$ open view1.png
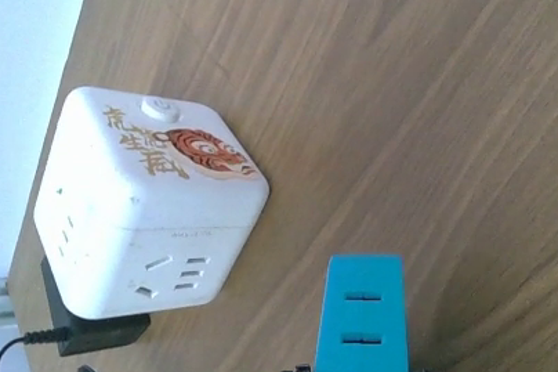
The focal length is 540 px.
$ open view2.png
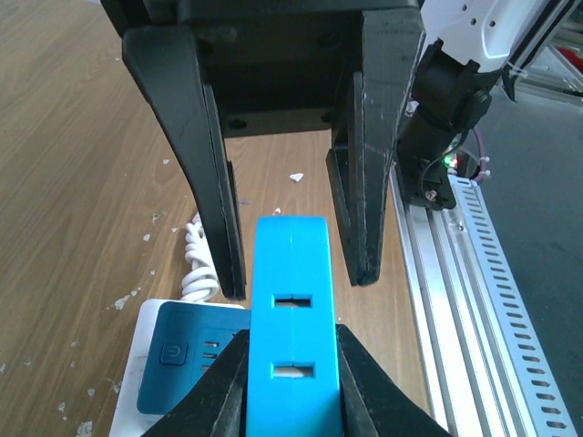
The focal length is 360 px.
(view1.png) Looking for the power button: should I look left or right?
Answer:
Left.
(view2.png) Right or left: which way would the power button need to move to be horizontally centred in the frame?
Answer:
Right.
